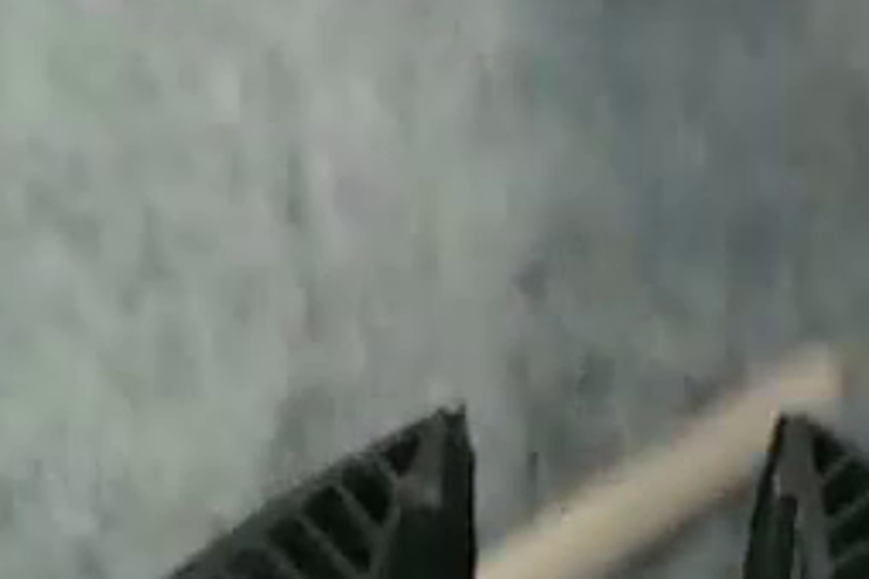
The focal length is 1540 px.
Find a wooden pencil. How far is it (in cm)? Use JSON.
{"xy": [672, 481], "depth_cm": 22.7}
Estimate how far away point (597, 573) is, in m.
0.22
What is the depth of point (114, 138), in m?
0.28
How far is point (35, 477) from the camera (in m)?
0.25
